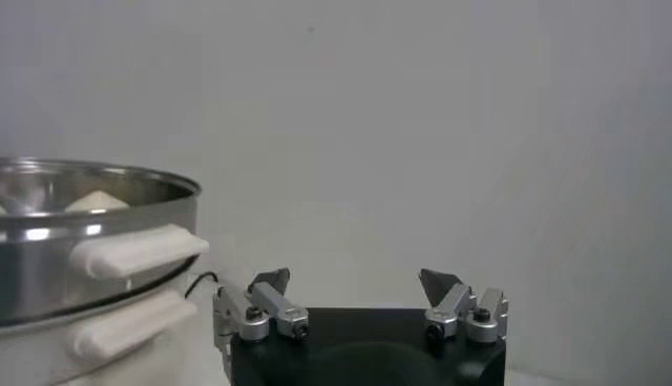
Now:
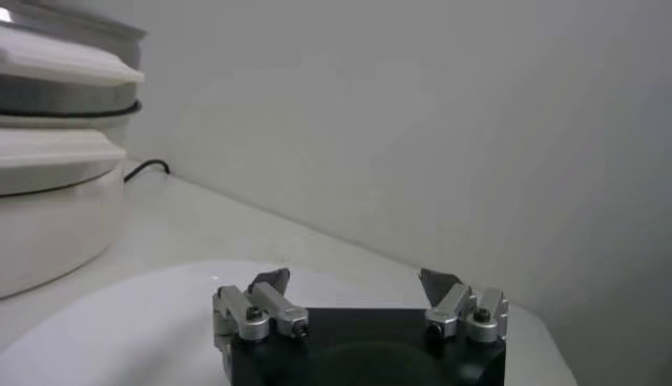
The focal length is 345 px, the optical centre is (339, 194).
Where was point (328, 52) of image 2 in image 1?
[353, 160]
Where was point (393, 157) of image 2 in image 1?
[428, 249]
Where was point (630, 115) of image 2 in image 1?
[658, 186]
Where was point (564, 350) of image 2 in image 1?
out of view
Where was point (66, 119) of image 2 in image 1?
[149, 291]
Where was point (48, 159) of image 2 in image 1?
[140, 338]
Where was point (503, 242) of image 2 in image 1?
[556, 322]
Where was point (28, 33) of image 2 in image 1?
[125, 237]
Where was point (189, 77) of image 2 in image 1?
[230, 194]
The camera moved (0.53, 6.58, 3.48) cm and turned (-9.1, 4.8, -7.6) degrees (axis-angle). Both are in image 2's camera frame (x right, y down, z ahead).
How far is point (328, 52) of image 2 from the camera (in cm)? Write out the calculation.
In image 1: (353, 160)
Lens distortion: small
Without the rotation = (353, 160) rotated by (9.1, -4.8, 7.6) degrees = (332, 104)
Shift in y = 104 - 52 = 52 px
Pixels from centre = 104 - 194 = -90 px
Depth = (focal length * move down - pixels from centre * move ahead) / shift = (345 * 6.58 - (-90) * 3.48) / 52 = (2270.1 - (-313.2)) / 52 = 2583.3 / 52 = 49.7 cm
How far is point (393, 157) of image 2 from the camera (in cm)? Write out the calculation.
In image 1: (428, 249)
Lens distortion: small
Without the rotation = (428, 249) rotated by (9.1, -4.8, 7.6) degrees = (393, 202)
Shift in y = 202 - 157 = 45 px
Pixels from centre = 202 - 194 = 8 px
Depth = (focal length * move down - pixels from centre * move ahead) / shift = (345 * 6.58 - 8 * 3.48) / 45 = (2270.1 - 27.84) / 45 = 2242.26 / 45 = 49.8 cm
